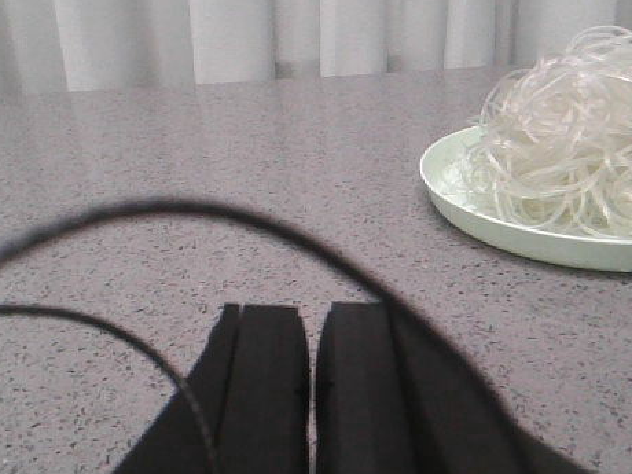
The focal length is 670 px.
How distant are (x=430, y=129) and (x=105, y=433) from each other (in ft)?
1.15

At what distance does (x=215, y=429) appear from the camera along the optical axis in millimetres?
81

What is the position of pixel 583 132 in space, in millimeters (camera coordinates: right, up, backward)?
(123, 48, -310)

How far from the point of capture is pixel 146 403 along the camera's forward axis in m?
0.24

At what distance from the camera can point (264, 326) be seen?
10.5 centimetres

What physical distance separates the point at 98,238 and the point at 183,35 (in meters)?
0.40

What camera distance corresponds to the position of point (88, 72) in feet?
2.24

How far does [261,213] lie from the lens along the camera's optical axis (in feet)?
1.26

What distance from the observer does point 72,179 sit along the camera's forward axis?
45.4 centimetres

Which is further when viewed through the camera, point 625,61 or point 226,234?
point 226,234

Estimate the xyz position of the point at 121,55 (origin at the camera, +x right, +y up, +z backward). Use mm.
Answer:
(-202, 189, -693)

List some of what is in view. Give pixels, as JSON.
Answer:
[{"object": "cable", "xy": [150, 209]}]

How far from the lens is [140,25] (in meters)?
0.70

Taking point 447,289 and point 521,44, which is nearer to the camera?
point 447,289

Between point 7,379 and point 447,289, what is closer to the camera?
point 7,379

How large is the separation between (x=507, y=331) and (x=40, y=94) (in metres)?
0.58

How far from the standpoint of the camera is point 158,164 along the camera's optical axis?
0.47m
